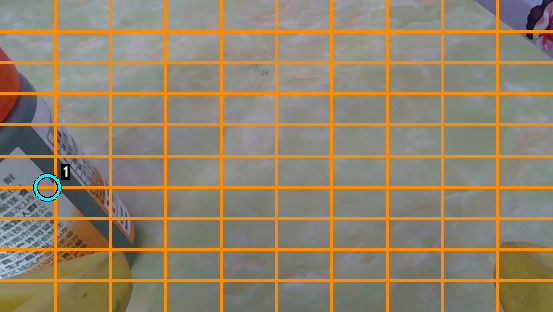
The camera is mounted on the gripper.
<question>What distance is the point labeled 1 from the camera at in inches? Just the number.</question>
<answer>4.3</answer>
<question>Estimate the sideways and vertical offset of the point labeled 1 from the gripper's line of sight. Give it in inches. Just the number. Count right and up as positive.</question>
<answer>-3.1, 0.3</answer>
